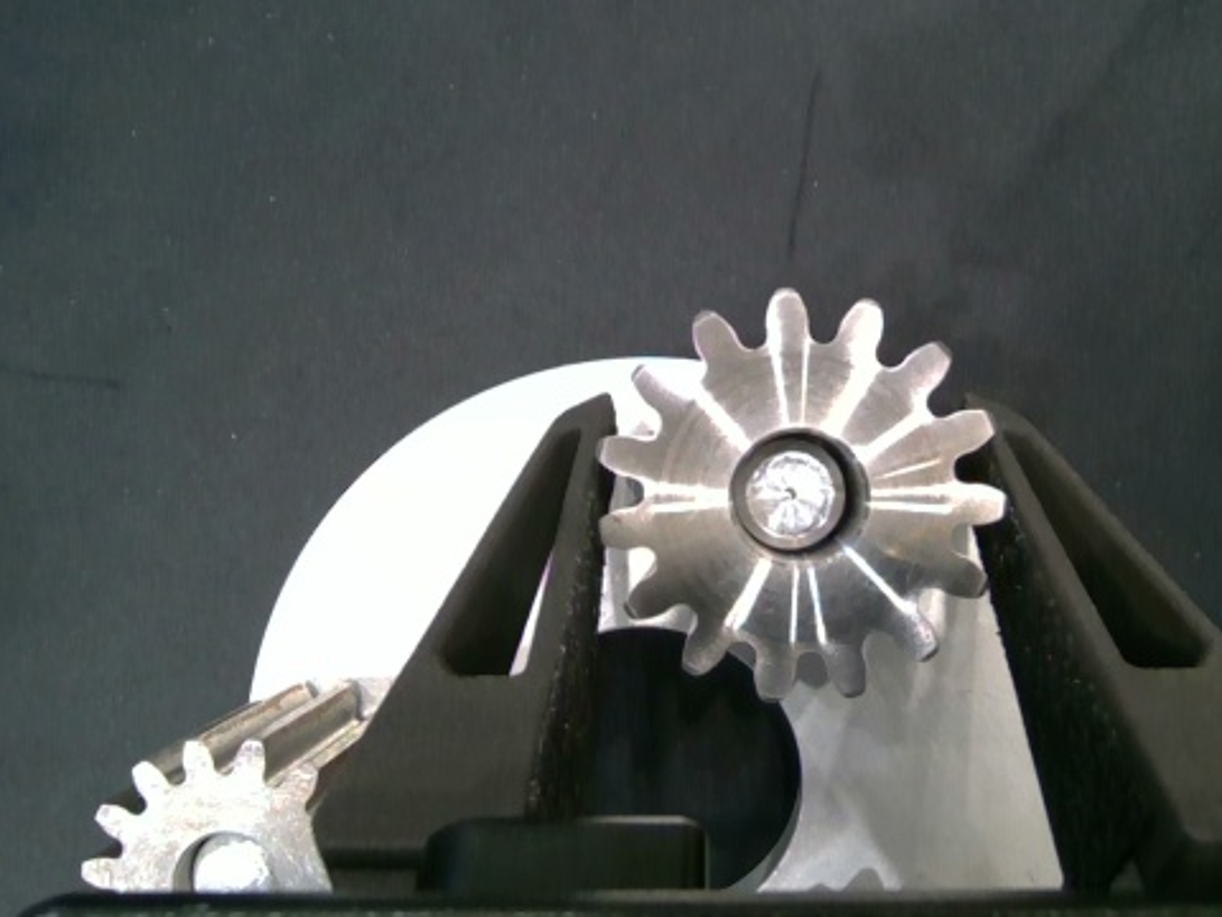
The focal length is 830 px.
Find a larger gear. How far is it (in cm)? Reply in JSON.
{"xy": [808, 510], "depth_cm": 9.7}
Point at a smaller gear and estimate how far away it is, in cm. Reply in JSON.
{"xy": [220, 831], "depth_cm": 10.8}
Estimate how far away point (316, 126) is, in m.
0.14
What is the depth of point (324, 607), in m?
0.13
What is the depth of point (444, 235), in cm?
13.9
